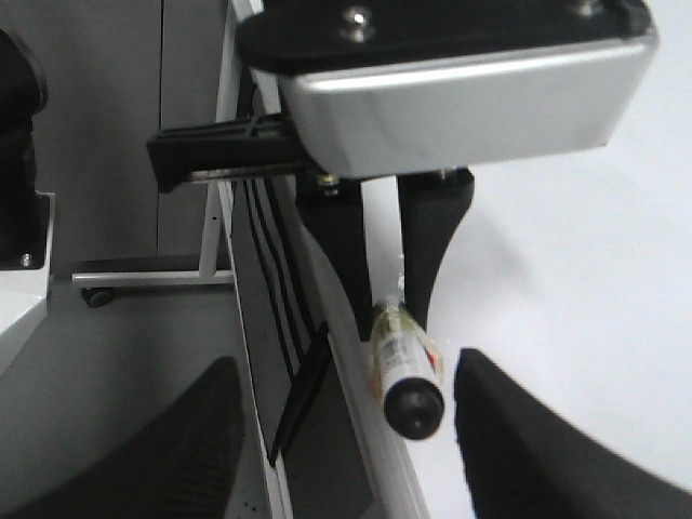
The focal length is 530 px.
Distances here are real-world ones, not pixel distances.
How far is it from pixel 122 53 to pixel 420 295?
2.627ft

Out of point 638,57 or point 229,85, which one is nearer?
point 638,57

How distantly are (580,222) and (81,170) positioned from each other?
0.943m

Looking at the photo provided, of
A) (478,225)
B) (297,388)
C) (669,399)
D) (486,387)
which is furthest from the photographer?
(297,388)

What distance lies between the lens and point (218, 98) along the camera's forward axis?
91.0cm

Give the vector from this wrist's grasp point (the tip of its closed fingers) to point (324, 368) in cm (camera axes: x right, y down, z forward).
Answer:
(-2.2, 6.8, 32.5)

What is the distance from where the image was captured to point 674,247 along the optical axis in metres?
0.261

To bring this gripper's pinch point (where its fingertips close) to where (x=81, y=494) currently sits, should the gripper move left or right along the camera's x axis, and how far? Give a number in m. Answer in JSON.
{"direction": "left", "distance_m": 0.034}

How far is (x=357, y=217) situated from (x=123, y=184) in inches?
37.98

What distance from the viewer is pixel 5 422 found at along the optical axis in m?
1.007

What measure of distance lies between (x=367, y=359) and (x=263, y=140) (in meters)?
0.157

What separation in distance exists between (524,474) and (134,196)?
3.618 ft

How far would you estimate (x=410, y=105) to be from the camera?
0.099m

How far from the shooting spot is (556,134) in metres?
0.108

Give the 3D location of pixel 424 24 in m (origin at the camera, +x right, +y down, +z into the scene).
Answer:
(0.013, -0.040, 0.094)

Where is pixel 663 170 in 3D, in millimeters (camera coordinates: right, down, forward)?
(166, -41, 283)

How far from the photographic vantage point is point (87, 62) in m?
0.829

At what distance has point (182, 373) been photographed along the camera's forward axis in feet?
3.828

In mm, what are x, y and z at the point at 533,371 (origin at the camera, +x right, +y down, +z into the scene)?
(89, 60, 260)

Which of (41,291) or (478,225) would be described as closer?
(478,225)

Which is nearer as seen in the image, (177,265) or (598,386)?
(598,386)

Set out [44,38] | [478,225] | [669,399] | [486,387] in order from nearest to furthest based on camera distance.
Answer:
[486,387]
[669,399]
[478,225]
[44,38]

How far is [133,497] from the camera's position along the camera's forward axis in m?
0.065

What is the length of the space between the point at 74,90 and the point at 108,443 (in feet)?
2.146

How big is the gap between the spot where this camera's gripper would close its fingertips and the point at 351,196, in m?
0.085

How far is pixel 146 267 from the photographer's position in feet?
4.042

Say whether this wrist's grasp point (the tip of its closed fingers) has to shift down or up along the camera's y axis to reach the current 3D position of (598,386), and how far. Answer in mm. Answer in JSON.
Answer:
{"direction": "down", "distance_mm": 32}
